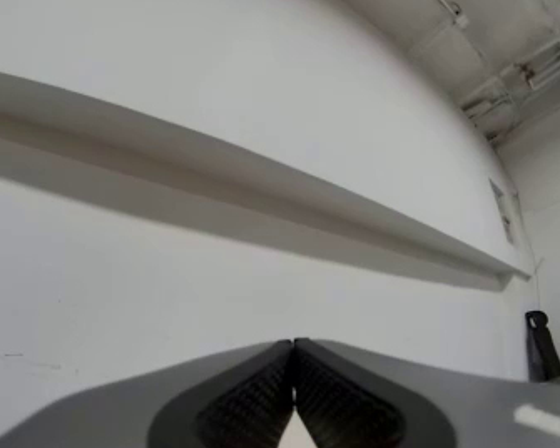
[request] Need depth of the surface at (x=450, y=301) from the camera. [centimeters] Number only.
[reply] 107.5
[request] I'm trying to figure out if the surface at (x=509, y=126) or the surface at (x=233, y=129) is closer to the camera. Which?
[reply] surface at (x=233, y=129)
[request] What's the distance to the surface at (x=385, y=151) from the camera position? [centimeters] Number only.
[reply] 83.8
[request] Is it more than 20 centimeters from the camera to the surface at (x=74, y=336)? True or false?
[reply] True.
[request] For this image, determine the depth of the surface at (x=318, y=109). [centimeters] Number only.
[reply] 71.2
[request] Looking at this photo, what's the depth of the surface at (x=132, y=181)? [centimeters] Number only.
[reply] 53.4
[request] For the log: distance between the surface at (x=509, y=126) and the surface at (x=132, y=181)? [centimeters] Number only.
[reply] 346.3
